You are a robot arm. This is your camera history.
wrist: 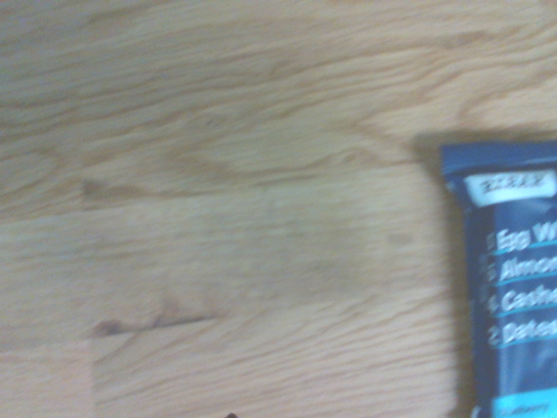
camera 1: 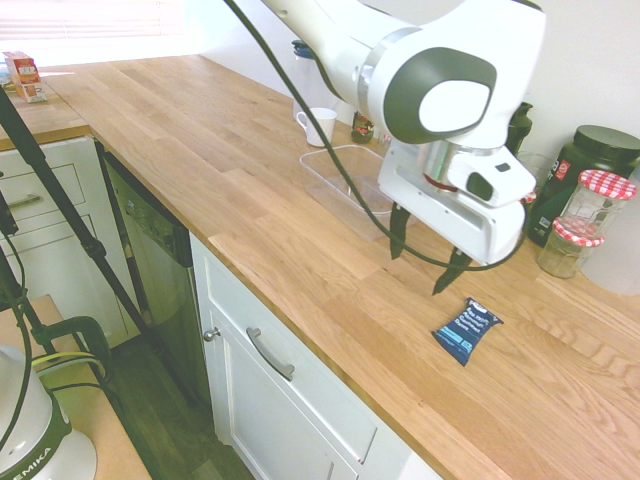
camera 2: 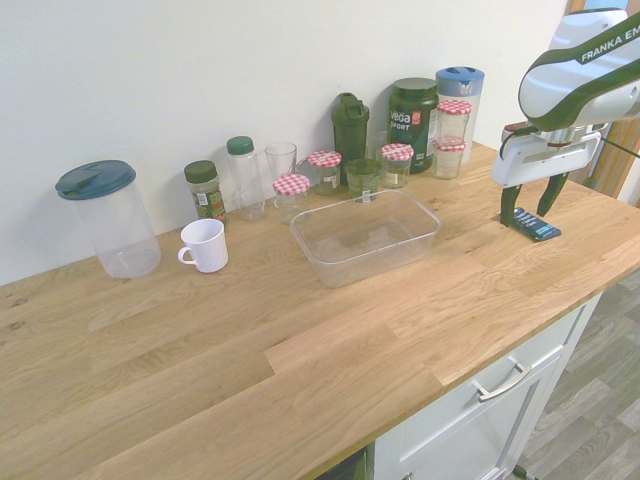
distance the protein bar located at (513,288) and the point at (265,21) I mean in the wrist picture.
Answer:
Roughly 6.1 inches.
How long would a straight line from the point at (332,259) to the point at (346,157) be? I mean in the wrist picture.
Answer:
Roughly 1.8 inches.
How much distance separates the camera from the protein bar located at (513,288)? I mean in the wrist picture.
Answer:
Roughly 8.4 inches.
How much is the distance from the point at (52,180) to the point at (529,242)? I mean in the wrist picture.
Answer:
Roughly 8.0 inches.
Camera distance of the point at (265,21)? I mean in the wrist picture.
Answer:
Roughly 9.4 inches.
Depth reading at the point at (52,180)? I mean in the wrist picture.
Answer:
Roughly 9.2 inches.
